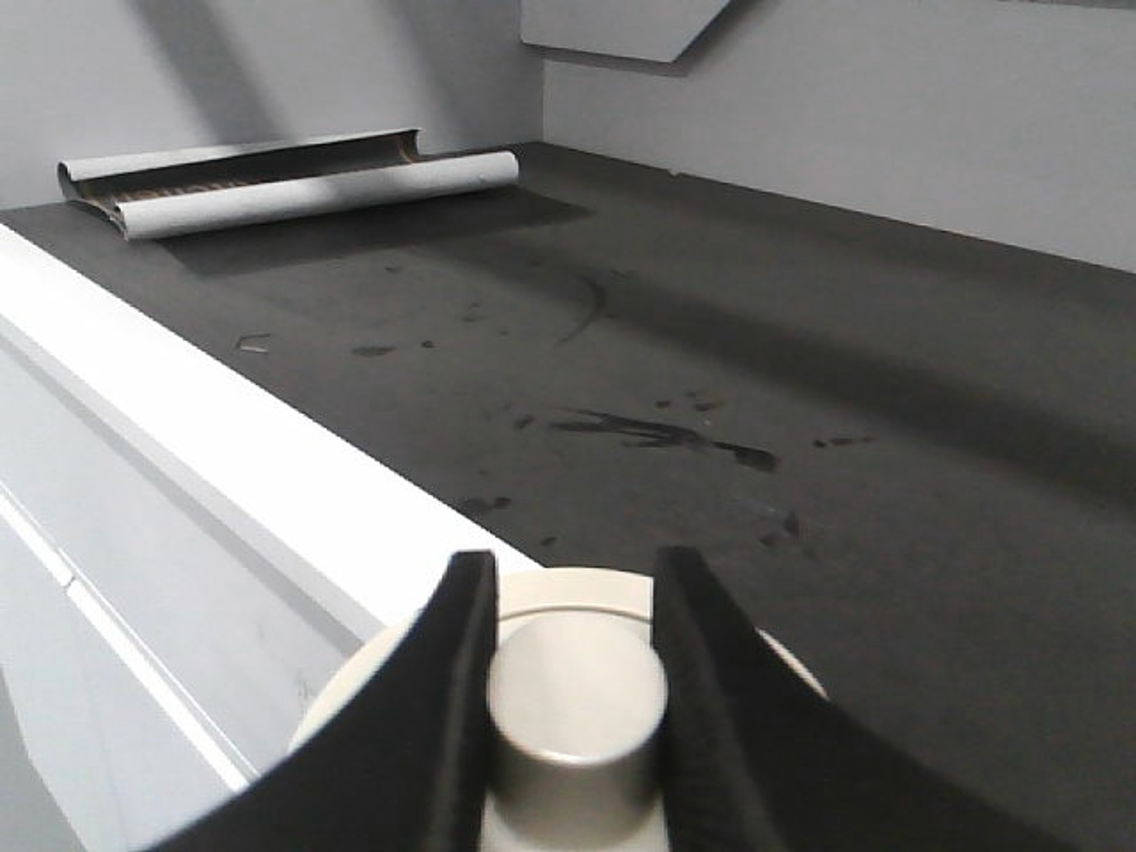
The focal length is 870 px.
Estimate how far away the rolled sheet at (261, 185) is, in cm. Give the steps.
Actual size ~ 44.1 cm
Endpoints: (76, 204), (518, 159)
Apparent size = sqrt((518 - 76)**2 + (204 - 159)**2) = 444 px
Distance = focal length * actual size / apparent size = 870 * 44.1 / 444 = 86.4 cm
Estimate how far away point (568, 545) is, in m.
0.40
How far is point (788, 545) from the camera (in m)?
0.40
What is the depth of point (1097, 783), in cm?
29.6
